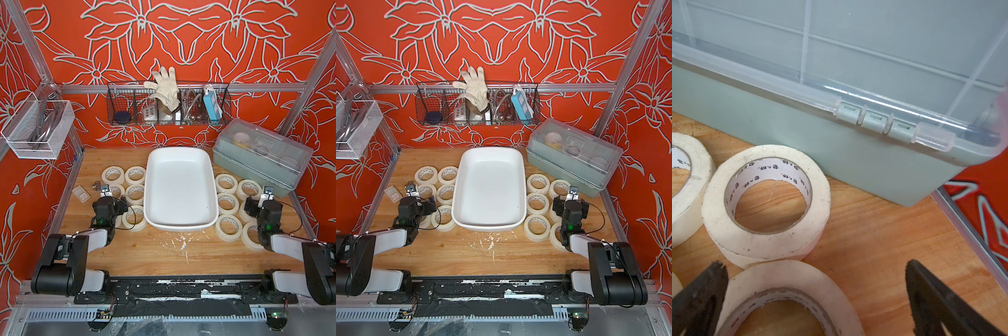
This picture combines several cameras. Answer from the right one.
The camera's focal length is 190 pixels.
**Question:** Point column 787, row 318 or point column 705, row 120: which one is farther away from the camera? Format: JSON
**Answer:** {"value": "point column 705, row 120"}

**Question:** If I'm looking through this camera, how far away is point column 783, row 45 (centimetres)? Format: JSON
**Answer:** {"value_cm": 13.8}

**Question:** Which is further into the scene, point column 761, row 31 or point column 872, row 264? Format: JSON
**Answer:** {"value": "point column 872, row 264"}

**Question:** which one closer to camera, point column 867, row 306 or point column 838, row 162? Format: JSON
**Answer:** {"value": "point column 867, row 306"}

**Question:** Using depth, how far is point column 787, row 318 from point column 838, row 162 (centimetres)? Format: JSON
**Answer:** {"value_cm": 13.8}

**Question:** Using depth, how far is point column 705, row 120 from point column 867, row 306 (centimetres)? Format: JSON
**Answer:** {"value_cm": 27.3}

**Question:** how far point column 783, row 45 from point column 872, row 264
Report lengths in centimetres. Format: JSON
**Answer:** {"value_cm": 19.9}

